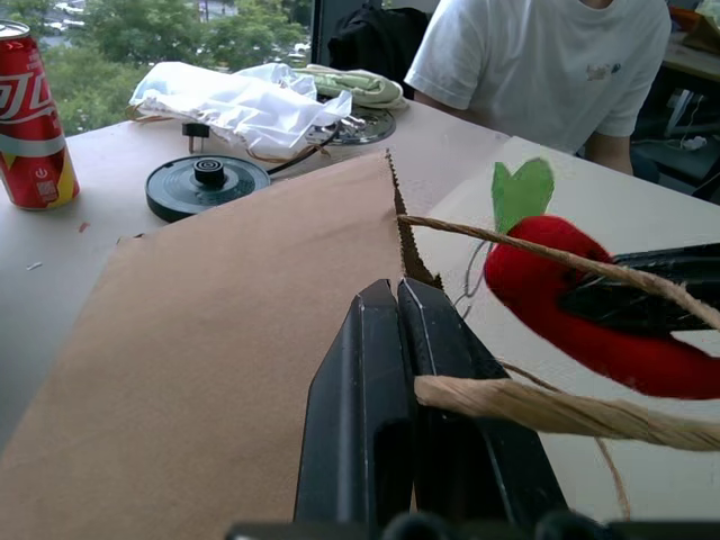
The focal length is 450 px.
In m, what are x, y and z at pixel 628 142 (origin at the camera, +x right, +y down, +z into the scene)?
(0.576, -0.285, 0.945)

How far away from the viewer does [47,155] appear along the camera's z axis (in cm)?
37.7

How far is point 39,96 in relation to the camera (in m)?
0.354

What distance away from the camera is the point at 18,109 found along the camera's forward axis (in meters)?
0.348

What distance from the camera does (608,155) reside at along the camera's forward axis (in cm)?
94.6

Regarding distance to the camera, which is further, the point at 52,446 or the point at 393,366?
the point at 52,446

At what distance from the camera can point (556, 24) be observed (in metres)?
0.786

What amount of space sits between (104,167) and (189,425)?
0.433 meters

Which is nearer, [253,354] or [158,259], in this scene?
[253,354]

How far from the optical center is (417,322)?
0.241ft

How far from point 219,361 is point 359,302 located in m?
0.073

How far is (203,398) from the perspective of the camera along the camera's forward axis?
12.8 cm

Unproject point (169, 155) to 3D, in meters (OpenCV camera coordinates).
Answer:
(-0.215, -0.133, 0.494)

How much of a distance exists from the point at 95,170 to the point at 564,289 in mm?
483

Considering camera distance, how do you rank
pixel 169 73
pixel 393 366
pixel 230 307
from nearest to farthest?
pixel 393 366
pixel 230 307
pixel 169 73

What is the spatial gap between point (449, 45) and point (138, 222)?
2.239 ft

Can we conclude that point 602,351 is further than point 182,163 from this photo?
No

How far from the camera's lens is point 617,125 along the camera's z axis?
3.012 ft

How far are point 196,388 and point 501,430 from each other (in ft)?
0.334

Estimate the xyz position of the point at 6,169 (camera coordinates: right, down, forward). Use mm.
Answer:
(-300, -89, 370)

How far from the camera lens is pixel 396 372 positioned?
0.204 ft

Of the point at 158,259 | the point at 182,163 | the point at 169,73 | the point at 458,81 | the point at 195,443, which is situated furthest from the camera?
the point at 458,81

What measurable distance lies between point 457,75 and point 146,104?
57.1 centimetres
